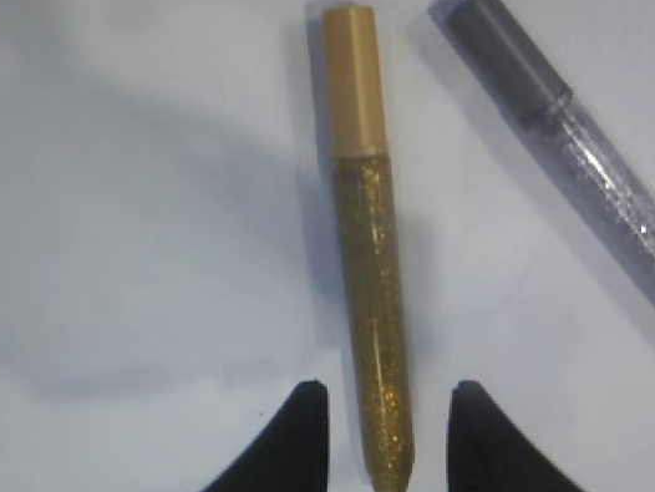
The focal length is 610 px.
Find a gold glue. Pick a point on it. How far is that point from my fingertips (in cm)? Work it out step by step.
Where the fingertips would meet: pixel (391, 424), depth ≈ 12.0 cm
Gold glue: pixel (369, 260), depth ≈ 14.9 cm
Ahead = object depth - fingertip depth = 14.9 - 12.0 = 2.9 cm
Right of the fingertips ≈ -0.5 cm
Down from the fingertips ≈ -3.2 cm
Total distance = sqrt(ahead^2 + right^2 + down^2) = sqrt(2.9^2 + (-0.5)^2 + (-3.2)^2) = 4.3 cm
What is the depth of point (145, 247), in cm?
14.8
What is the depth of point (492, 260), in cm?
16.1
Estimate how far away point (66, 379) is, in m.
0.153
